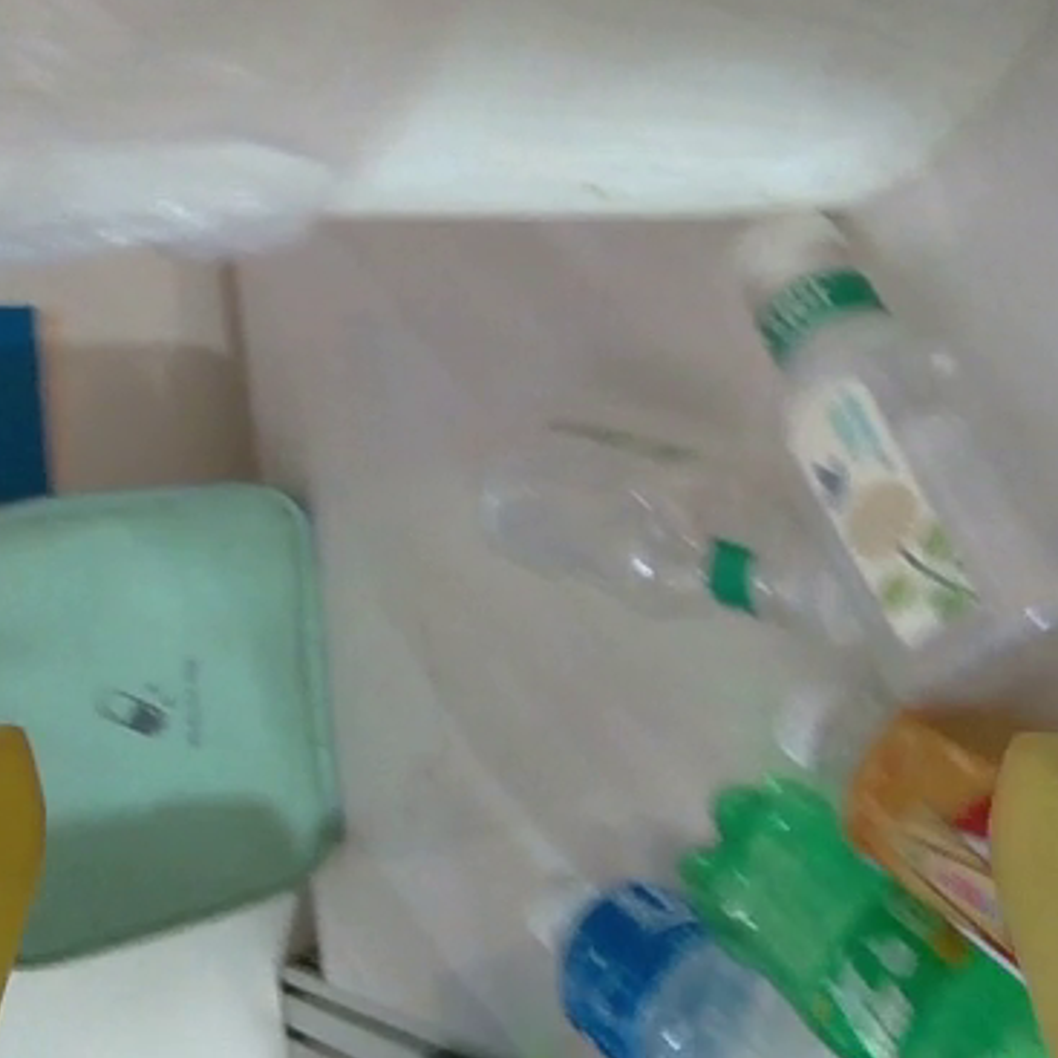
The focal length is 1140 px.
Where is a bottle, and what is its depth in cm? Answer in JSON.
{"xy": [926, 540], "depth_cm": 30.5}
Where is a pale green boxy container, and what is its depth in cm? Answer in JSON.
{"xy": [139, 627], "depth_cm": 66.8}
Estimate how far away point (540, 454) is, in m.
0.454
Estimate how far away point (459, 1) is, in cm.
21.8
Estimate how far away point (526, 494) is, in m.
0.453
